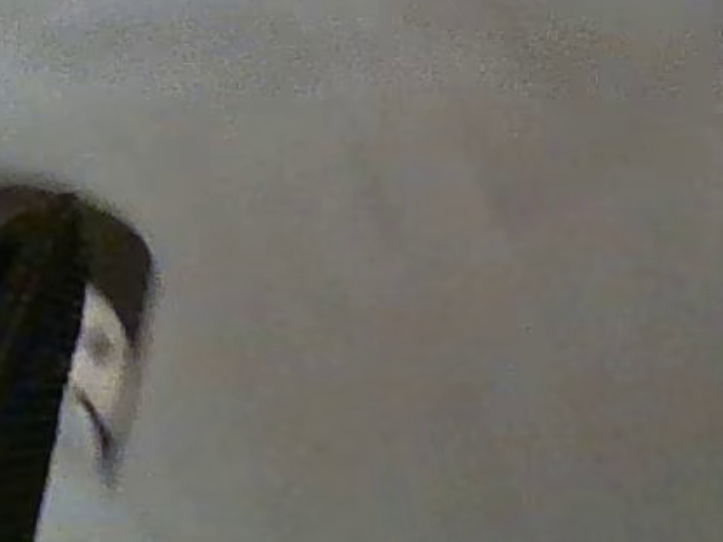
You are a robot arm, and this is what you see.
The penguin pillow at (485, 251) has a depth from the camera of 6.5 inches.
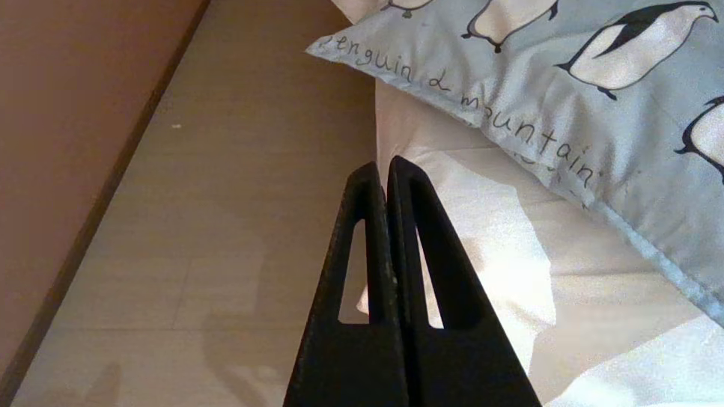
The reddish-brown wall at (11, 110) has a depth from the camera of 36.0 inches.
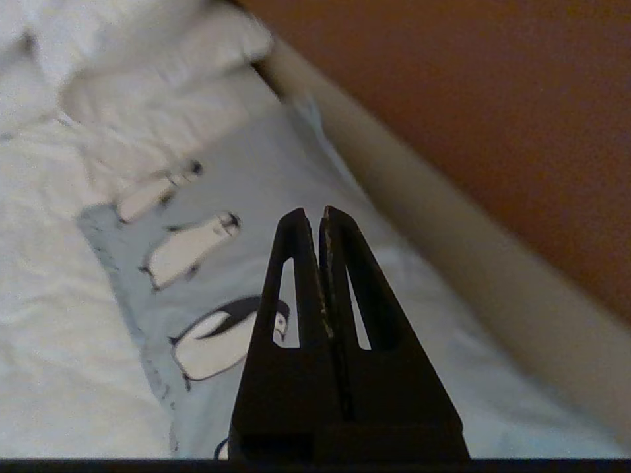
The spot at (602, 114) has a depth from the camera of 13.8 inches.
